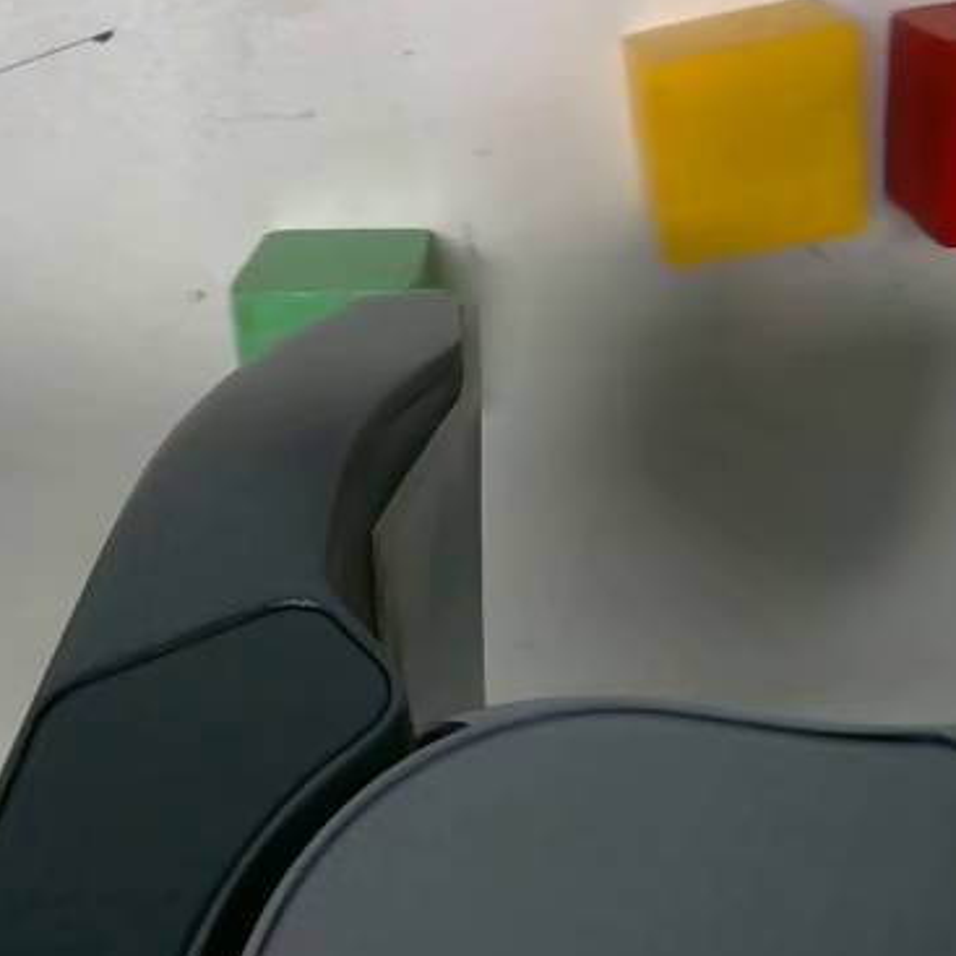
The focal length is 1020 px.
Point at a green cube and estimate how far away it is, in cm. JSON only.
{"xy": [303, 274], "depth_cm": 22.4}
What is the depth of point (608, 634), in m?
0.307
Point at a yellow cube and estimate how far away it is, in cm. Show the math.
Location: (743, 97)
Endpoints: (639, 150), (859, 109)
Size in pixels = √((859 − 639)² + (150 − 109)²) = 224 px
Actual size ≈ 4.2 cm
Depth = focal length × actual size ÷ size in pixels = 1020 × 4.2 ÷ 224 = 19.1 cm
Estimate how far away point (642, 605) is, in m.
0.301
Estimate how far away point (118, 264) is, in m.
0.258
